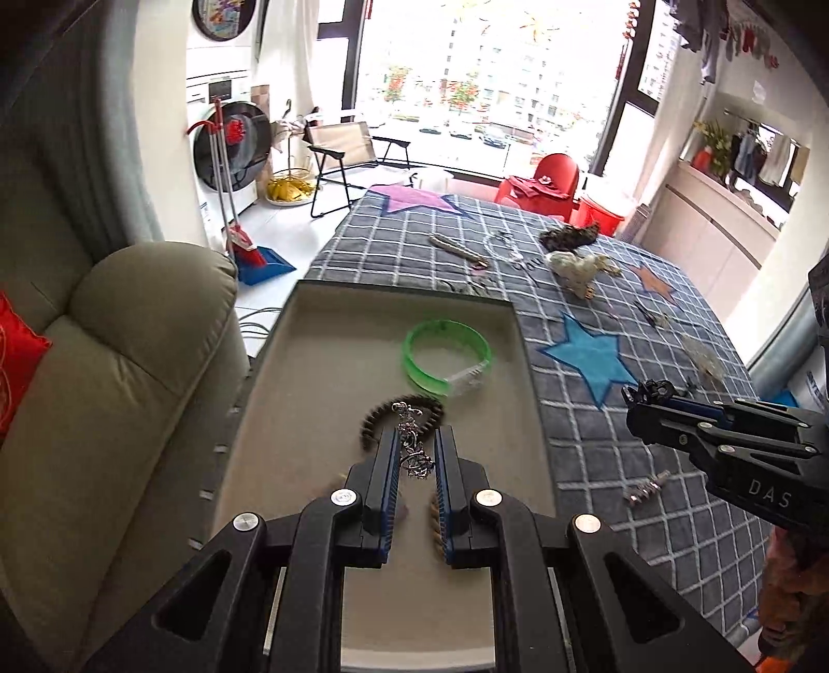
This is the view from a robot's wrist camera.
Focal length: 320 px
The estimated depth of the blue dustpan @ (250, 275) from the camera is 113 cm.
